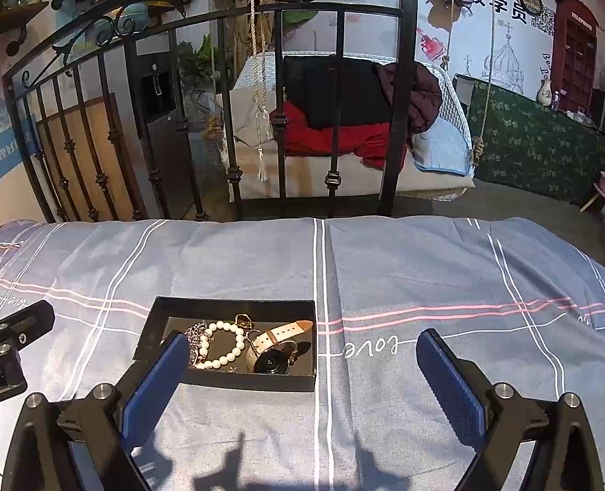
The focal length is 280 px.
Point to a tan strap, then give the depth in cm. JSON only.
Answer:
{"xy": [285, 332], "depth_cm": 26.2}

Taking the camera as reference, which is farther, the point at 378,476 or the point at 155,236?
the point at 155,236

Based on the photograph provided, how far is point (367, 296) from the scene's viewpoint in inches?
13.90

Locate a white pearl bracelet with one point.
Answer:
[229,358]

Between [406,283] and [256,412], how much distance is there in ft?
0.822

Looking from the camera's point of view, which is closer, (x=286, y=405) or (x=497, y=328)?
(x=286, y=405)

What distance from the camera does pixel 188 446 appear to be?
0.207m

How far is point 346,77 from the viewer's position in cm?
108.9

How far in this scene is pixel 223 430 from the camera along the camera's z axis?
0.741ft

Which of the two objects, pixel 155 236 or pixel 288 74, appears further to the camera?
pixel 288 74

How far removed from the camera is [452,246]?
414mm

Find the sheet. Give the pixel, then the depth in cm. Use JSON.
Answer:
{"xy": [440, 284], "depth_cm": 35.7}

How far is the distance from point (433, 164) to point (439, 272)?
778mm

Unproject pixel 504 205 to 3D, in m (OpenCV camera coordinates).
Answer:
(1.319, -0.267, 1.487)

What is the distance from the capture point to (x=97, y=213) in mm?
760

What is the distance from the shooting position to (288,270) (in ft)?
1.307

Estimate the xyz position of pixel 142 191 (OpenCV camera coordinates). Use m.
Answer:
(-0.496, -0.171, 0.769)

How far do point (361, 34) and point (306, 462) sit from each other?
2.287 m

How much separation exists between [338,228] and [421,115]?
3.098 ft

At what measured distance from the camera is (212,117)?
40.49 inches
